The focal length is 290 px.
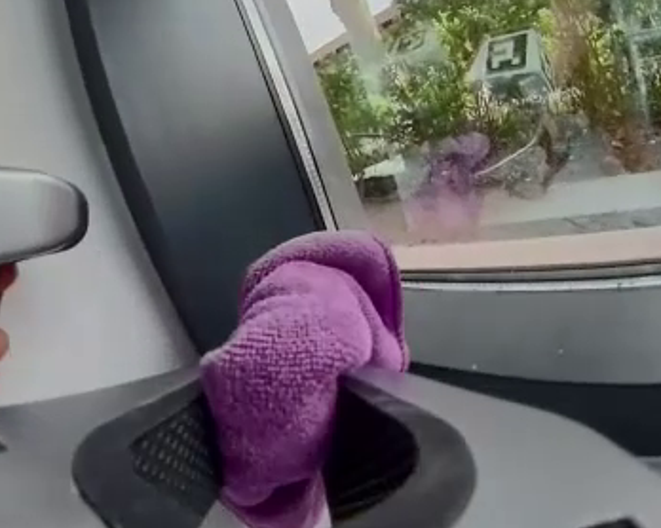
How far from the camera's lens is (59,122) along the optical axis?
106 mm

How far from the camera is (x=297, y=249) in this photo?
4.35 inches

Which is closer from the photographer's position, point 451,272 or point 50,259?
point 50,259

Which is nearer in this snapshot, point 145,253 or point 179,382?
point 179,382

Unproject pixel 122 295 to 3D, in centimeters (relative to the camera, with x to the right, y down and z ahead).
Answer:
(-12.1, 2.3, 14.5)

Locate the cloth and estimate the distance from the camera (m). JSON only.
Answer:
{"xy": [295, 363], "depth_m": 0.081}

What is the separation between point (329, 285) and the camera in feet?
0.335

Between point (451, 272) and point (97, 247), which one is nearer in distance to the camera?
point (97, 247)

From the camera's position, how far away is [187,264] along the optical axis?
13.5 centimetres

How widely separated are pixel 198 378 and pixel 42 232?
6.4 centimetres

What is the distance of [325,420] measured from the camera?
0.085m

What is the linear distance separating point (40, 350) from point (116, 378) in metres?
0.048

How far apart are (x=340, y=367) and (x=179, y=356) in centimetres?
13.8

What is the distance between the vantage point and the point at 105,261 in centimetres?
13.6

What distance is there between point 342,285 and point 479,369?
0.073 m

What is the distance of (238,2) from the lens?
0.147m

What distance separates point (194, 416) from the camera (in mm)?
75

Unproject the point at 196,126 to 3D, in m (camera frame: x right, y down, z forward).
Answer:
(-0.072, -0.074, 0.134)

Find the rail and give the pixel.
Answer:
(627,329)
